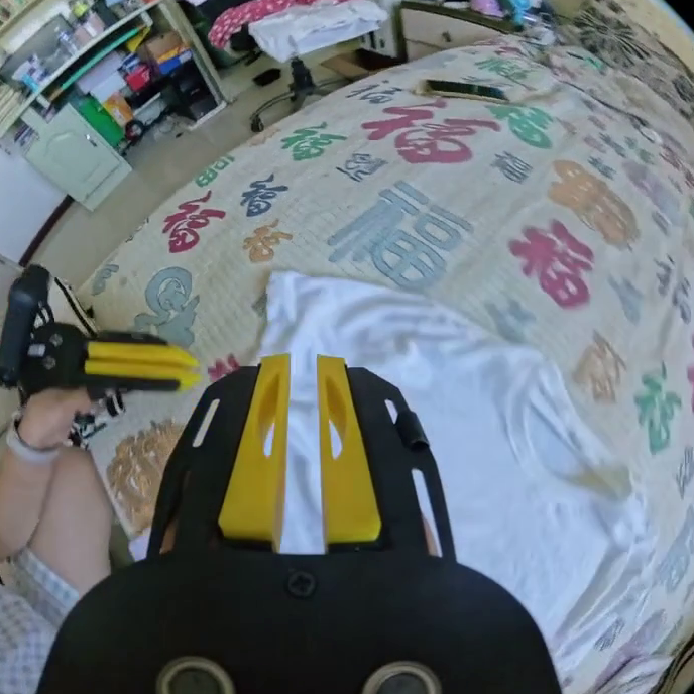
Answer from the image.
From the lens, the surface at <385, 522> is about 2.3 inches away.
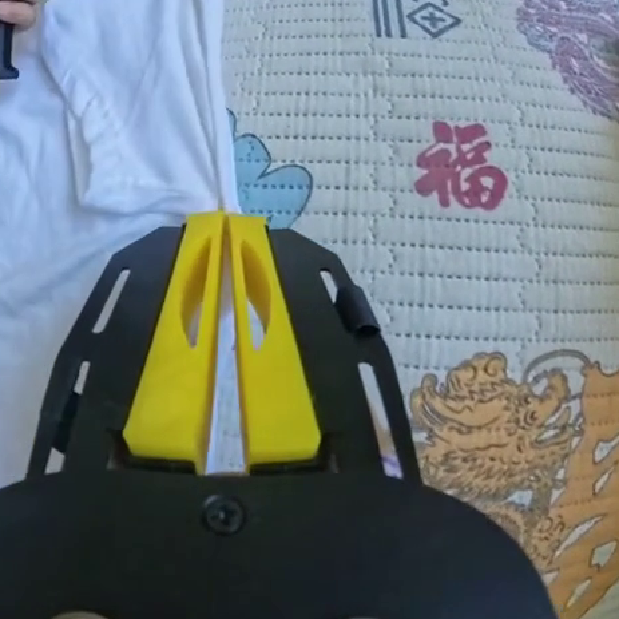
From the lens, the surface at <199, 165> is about 6.8 inches away.
